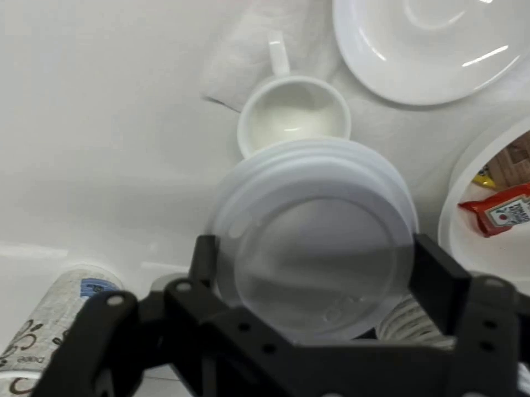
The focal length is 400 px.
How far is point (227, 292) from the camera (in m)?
0.158
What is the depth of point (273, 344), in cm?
8.7
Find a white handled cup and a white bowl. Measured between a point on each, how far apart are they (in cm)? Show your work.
White handled cup: at (294, 109), depth: about 25.9 cm
White bowl: at (427, 48), depth: about 23.7 cm
Gap in the image plane: about 8.0 cm
Depth gap = 25.9 - 23.7 = 2.2 cm
Straight-line distance = sqrt(gap in the image plane^2 + depth gap^2) = sqrt(8.0^2 + 2.2^2) = 8.3 cm
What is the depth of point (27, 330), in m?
0.306
